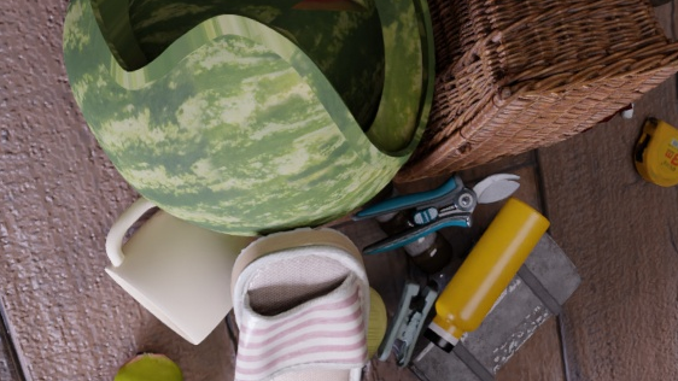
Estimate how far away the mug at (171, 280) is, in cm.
88.8
